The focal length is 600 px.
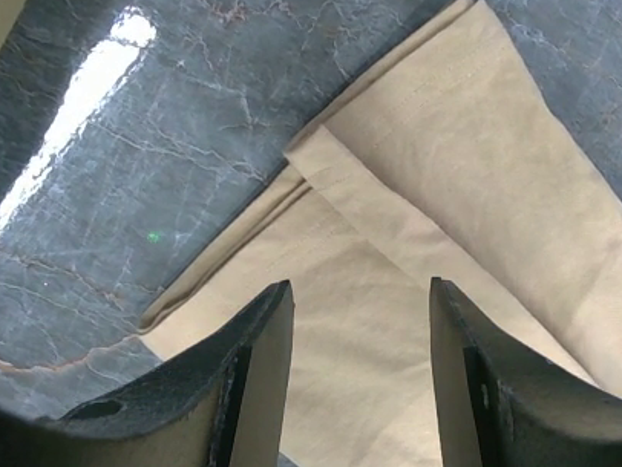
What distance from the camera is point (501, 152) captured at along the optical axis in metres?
0.264

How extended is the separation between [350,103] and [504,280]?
0.115 m

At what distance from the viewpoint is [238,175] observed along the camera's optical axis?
0.251 m

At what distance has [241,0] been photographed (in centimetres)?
23.3

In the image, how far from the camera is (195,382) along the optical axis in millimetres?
88

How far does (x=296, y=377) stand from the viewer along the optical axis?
27.4 centimetres

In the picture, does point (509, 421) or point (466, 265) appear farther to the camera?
point (466, 265)

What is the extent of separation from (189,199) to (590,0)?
198mm

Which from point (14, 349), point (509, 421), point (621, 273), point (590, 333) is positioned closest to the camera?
point (509, 421)

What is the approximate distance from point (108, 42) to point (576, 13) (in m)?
0.199

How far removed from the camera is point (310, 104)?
9.80 inches

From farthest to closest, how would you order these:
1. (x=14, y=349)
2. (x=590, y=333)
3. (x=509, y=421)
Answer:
1. (x=590, y=333)
2. (x=14, y=349)
3. (x=509, y=421)

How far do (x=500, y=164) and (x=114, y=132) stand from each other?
0.538 ft

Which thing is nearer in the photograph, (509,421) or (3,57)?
(509,421)

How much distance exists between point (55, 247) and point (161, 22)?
0.097m

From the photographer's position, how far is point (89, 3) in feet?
0.737

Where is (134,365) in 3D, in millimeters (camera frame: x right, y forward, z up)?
(-75, 265, -56)

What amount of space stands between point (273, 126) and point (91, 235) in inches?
3.33

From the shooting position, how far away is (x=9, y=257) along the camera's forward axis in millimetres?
244

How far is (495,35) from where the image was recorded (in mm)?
250

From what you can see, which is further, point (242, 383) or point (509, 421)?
point (242, 383)

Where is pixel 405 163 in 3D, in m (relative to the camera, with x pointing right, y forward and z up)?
(0.041, 0.257, 0.030)

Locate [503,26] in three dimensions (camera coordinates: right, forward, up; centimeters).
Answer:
(8.4, 25.3, 9.0)
